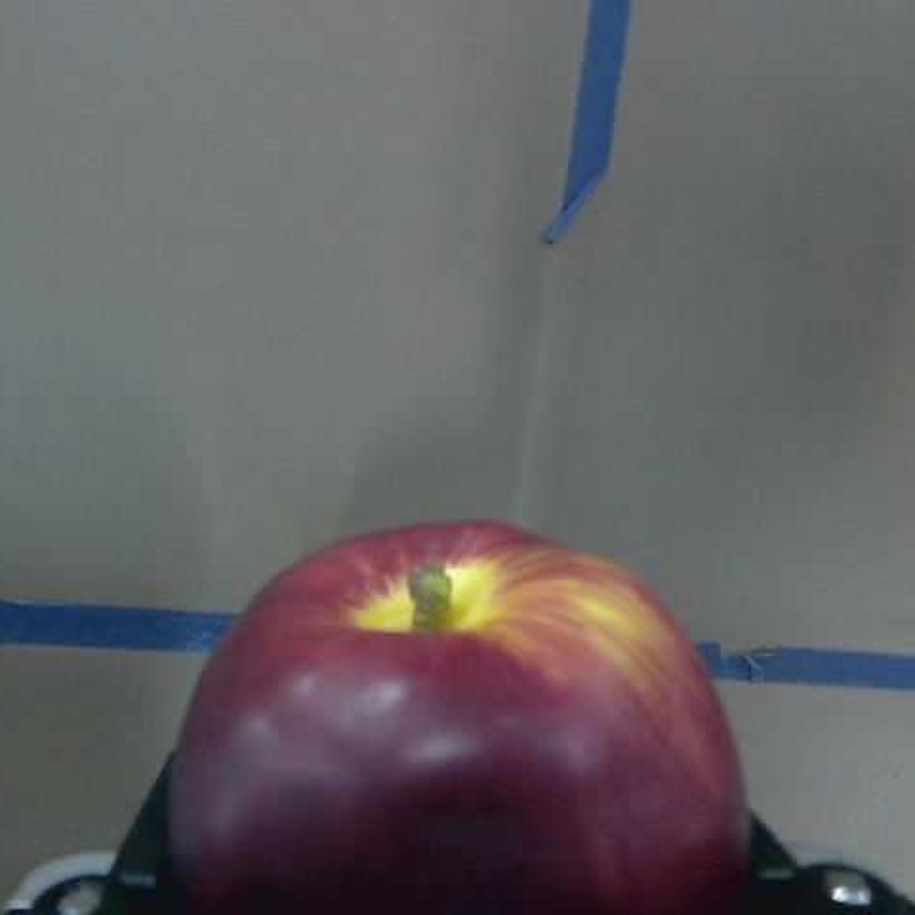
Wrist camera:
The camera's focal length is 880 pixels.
The maroon apple located at [450, 715] — how much sideways and how much up or down to line up in inches?
right 0.0, up 1.0

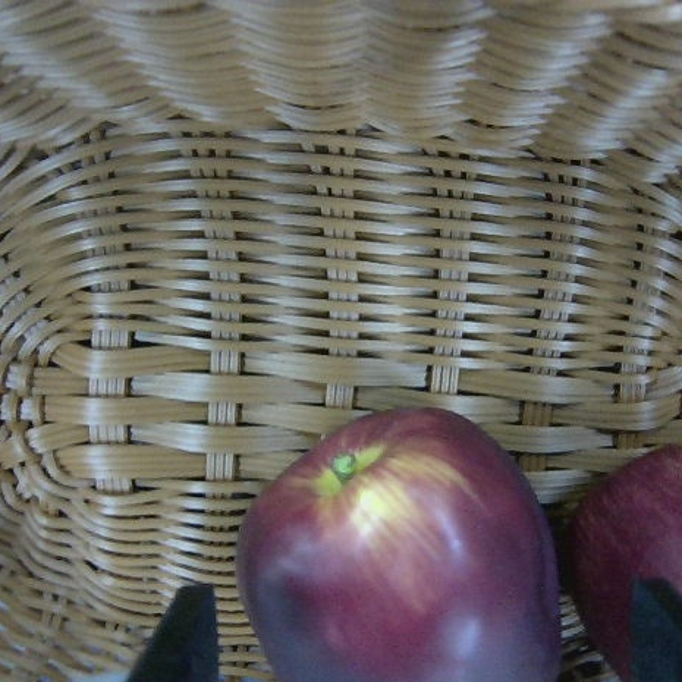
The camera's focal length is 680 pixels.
The maroon apple located at [399, 572] — how much sideways and how much up or down to line up in inches?
left 0.2, up 0.5

